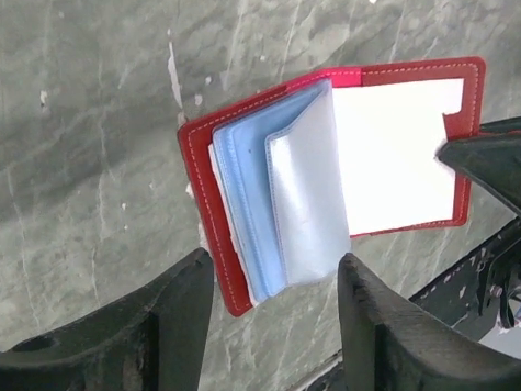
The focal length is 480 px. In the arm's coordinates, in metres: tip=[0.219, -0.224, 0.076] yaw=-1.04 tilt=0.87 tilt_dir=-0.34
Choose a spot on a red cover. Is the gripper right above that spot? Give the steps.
Red cover: at (461, 67)
Spot straight below the gripper: (166, 196)
Error right in the picture ≈ 0.127 m
Error up in the picture ≈ 0.049 m
Picture right, in the arm's axes = (cos(yaw), sin(yaw)) = (cos(-1.04), sin(-1.04)) = (0.506, -0.862)
Picture up, in the arm's axes = (-sin(yaw), cos(yaw)) = (0.862, 0.506)
Move = error right × picture right + error up × picture up = 0.127 × (0.506, -0.862) + 0.049 × (0.862, 0.506) = (0.106, -0.085) m
Goal = tip + move = (0.219, -0.224) + (0.106, -0.085) = (0.325, -0.309) m
Distance to move = √(0.106² + (-0.085)²) = 0.136 m
Lined up (within 0.02 m)? 0.136 ≥ 0.02, so no
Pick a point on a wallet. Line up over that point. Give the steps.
Wallet: at (316, 170)
Spot straight below the gripper: (166, 196)
Error right in the picture ≈ 0.062 m
Error up in the picture ≈ 0.005 m
Picture right, in the arm's axes = (cos(yaw), sin(yaw)) = (cos(-1.04), sin(-1.04)) = (0.506, -0.862)
Picture up, in the arm's axes = (-sin(yaw), cos(yaw)) = (0.862, 0.506)
Move = error right × picture right + error up × picture up = 0.062 × (0.506, -0.862) + 0.005 × (0.862, 0.506) = (0.036, -0.051) m
Goal = tip + move = (0.219, -0.224) + (0.036, -0.051) = (0.255, -0.275) m
Distance to move = √(0.036² + (-0.051)²) = 0.062 m
Lined up already (within 0.02 m)? 0.062 ≥ 0.02, so no
